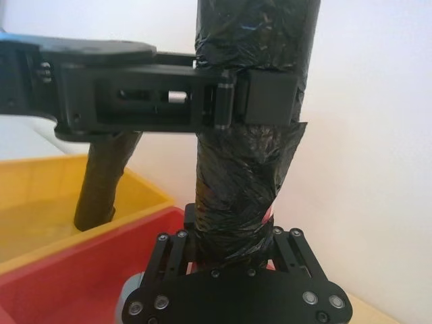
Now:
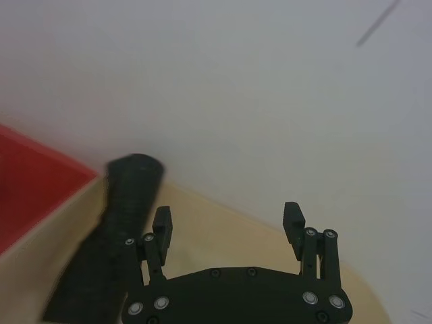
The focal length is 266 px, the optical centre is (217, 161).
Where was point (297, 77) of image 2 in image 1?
out of view
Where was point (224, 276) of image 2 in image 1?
on the gripper
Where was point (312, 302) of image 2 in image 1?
on the gripper
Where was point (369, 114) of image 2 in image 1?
out of view
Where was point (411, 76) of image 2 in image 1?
out of view
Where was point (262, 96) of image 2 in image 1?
out of view
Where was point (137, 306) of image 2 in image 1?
on the gripper
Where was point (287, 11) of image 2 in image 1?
out of view
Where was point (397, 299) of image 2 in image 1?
out of view
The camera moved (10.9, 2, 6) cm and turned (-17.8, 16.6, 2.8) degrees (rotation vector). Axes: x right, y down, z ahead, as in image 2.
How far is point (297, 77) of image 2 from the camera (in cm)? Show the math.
Same point in image 1: out of view, so can't triangulate
Depth by eye ≈ 24.5 cm
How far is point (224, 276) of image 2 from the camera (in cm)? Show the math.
Same point in image 1: it moves with the camera, so can't triangulate
Depth by eye ≈ 11.1 cm
